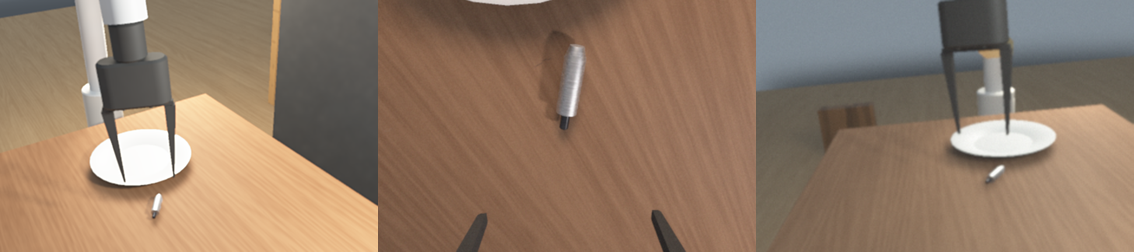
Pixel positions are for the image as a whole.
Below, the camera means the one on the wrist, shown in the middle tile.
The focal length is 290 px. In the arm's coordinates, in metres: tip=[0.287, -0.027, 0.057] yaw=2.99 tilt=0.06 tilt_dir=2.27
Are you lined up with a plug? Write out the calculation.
Plug: pixel (571, 84)
Where the gripper would land: (563, 128)
Error right in the picture: about 0.004 m
Error up in the picture: about 0.033 m
Picture right, in the arm's axes = (cos(yaw), sin(yaw)) = (cos(2.99), sin(2.99)) = (-0.989, 0.151)
Picture up, in the arm's axes = (-sin(yaw), cos(yaw)) = (-0.151, -0.989)
Move = error right * picture right + error up * picture up = 0.004 * (-0.989, 0.151) + 0.033 * (-0.151, -0.989) = (-0.009, -0.032) m
Target = tip + move = (0.287, -0.027) + (-0.009, -0.032) = (0.278, -0.059) m
Distance to move = sqrt((-0.009)^2 + (-0.032)^2) = 0.033 m
Lined up (within 0.02 m)? 0.033 >= 0.02, so no
